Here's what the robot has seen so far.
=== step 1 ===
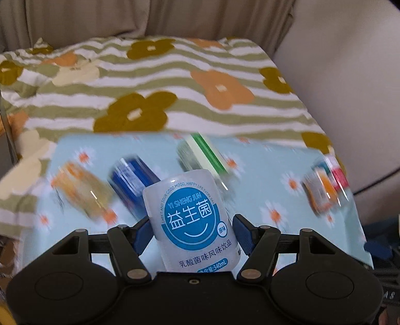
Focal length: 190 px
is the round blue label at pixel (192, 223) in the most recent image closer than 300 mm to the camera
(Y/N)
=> Y
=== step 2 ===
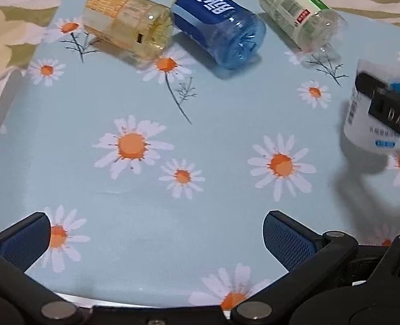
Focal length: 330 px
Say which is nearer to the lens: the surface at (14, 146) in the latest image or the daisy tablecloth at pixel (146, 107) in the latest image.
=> the surface at (14, 146) in the latest image
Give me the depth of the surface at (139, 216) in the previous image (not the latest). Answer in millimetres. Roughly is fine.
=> 250 mm
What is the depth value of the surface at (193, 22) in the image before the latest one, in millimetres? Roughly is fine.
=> 1078 mm
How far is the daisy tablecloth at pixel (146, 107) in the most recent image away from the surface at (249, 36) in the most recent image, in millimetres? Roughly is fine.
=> 123 mm
